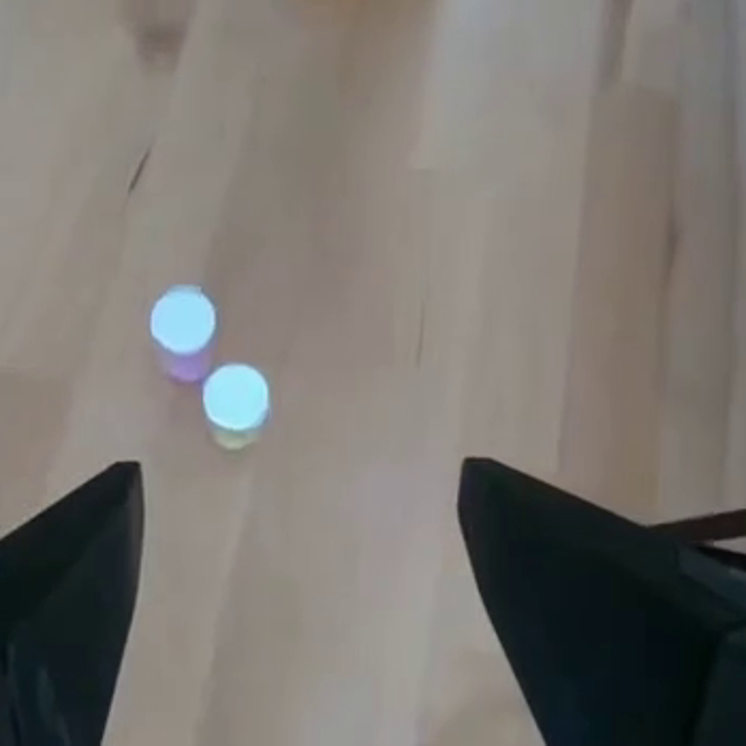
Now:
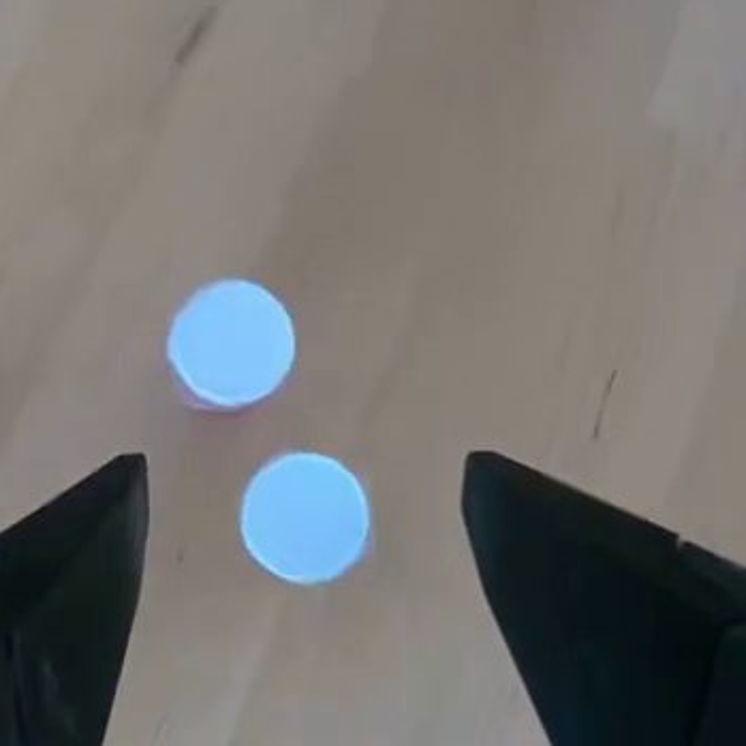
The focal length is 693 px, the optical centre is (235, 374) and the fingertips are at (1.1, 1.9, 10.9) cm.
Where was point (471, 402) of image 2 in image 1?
[339, 353]
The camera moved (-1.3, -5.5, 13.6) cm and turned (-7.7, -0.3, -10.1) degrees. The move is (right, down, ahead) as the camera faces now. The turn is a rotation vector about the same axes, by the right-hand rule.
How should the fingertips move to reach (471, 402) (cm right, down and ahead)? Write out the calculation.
Match in image 1: (339, 353)
Lens distortion: small
Without the rotation = (339, 353) rotated by (7.7, 0.3, 10.1) degrees = (354, 279)
Parallax in y = 279 - 402 = -123 px
Pixels from centre = 279 - 374 = -95 px
Depth = (focal length * move down - pixels from centre * move ahead) / parallax = (693 * (-5.5) - (-95) * 13.6) / (-123) = (-3811.5 - (-1292)) / (-123) = -2519.5 / (-123) = 20.5 cm
Right of the camera = (x - centre x) * depth / focal length = (471 - 235) * 20.5 / 693 = 7.0 cm
Down from the camera = (y - centre y) * depth / focal length = (402 - 374) * 20.5 / 693 = 0.8 cm
Offset = (right, down, depth) - fingertips = (7.0, 0.8, 20.5) - (1.1, 1.9, 10.9) = (5.9, -1.1, 9.6) cm
Between the fingers? no
